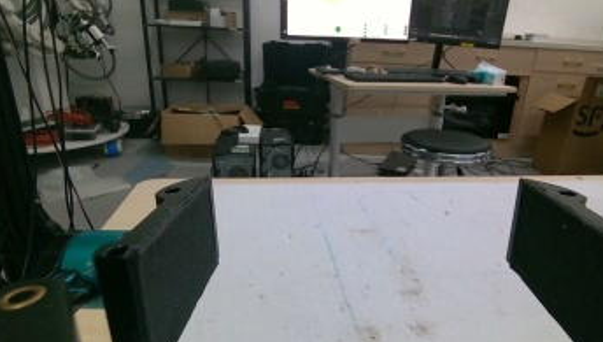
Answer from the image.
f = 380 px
how far away is the spot at pixel x=274, y=141 from the camera in this shot
In metres, please.

~1.68 m

How far into the scene is the spot at pixel x=379, y=88, counting from the camera? In metres, please.

~1.56 m

In three-dimensional space, how far apart are the spot at pixel x=505, y=339 and the spot at pixel x=379, y=88? In metres, please.

~1.42 m

How far does the camera sit from the spot at pixel x=463, y=323? In metres, please.

~0.25 m

Camera distance of the spot at pixel x=158, y=48? In metres, please.

~2.94 m

